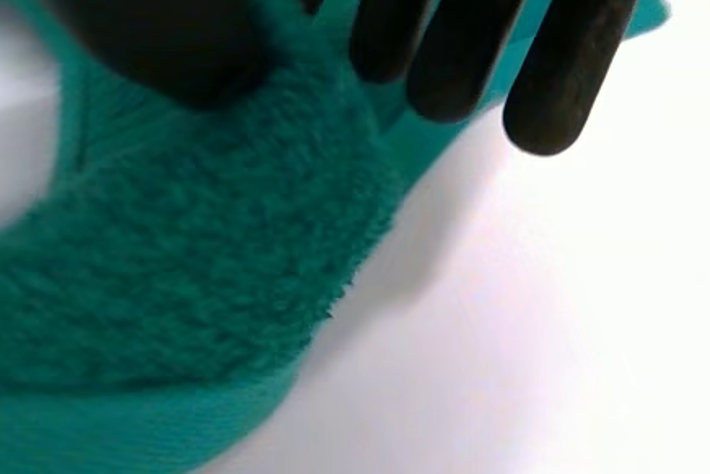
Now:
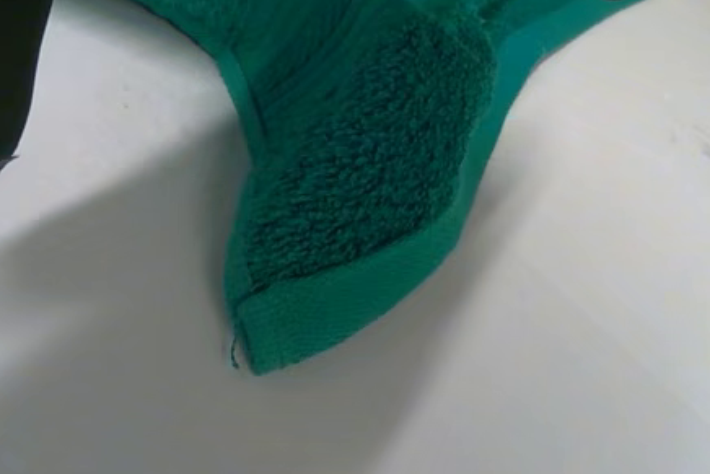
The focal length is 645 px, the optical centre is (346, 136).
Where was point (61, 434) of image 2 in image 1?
out of view
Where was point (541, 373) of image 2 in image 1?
out of view
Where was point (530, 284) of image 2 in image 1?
[370, 465]
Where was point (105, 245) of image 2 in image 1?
out of view
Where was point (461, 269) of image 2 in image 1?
[264, 443]
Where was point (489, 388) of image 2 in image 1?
out of view
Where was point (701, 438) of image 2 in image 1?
out of view
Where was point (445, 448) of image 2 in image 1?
out of view
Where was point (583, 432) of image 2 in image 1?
out of view
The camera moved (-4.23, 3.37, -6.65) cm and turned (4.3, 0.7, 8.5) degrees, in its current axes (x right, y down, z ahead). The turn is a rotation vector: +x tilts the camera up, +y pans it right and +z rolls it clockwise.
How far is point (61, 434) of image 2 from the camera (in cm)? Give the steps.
Same point in image 1: out of view, so can't triangulate
Depth by eye ≈ 12.1 cm
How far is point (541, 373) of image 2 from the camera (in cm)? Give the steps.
Same point in image 1: out of view, so can't triangulate
Depth by eye ≈ 17.6 cm
